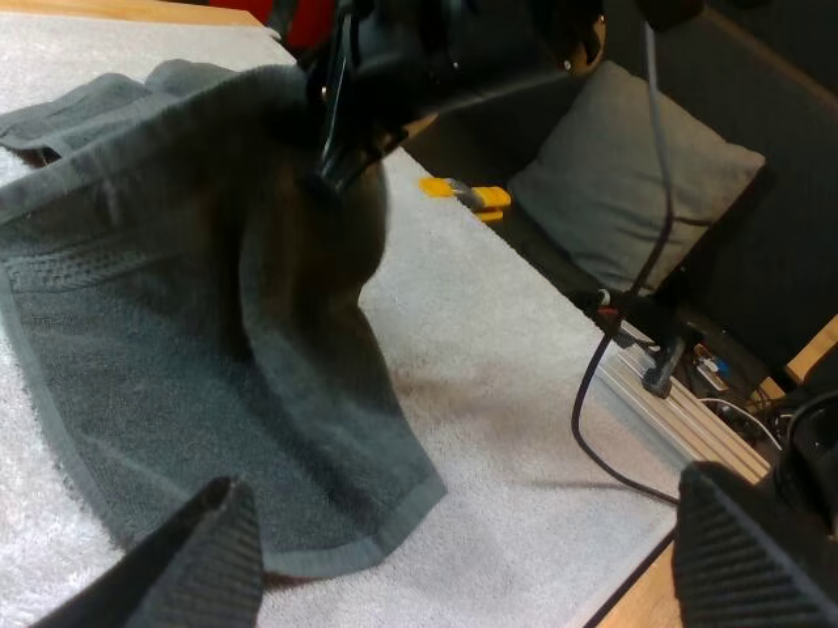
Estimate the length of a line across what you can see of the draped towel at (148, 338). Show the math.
Actual size ≈ 18.5 cm
Edges: (20, 362), (357, 299)
Size in the image = √((357 - 20)² + (362 - 299)²) = 343 px
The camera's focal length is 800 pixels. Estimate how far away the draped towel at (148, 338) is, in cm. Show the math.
Depth = focal length · actual size / size in the image = 800 · 18.5 / 343 = 43.1 cm
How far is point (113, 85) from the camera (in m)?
0.600
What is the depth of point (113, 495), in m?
0.350
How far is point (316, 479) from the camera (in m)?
0.407
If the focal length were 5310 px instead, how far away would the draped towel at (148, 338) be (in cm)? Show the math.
Depth = focal length · actual size / size in the image = 5310 · 18.5 / 343 = 286.4 cm
